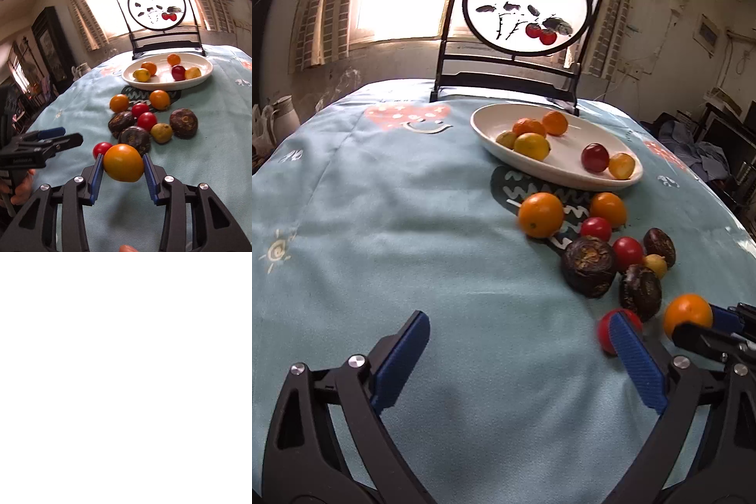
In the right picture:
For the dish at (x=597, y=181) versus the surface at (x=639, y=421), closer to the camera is the surface at (x=639, y=421).
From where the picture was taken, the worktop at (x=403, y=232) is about 7.0 inches away.
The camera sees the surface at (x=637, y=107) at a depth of 42.9 inches.
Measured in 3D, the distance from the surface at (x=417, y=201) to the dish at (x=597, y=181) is 6.9 inches.
